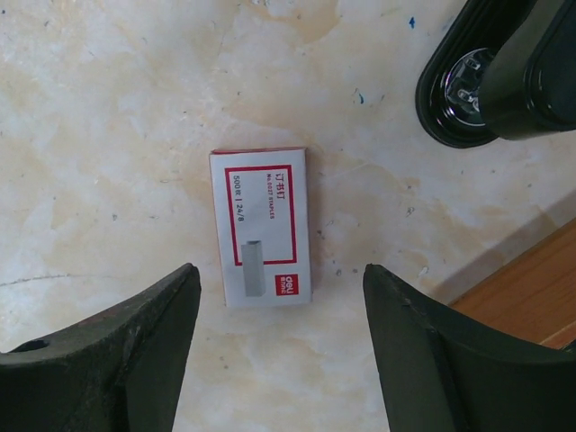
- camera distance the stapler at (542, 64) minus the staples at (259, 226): -6.4 cm
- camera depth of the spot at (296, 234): 16.5 cm
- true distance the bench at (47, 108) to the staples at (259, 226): 10.2 cm
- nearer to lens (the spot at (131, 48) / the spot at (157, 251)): The spot at (131, 48)
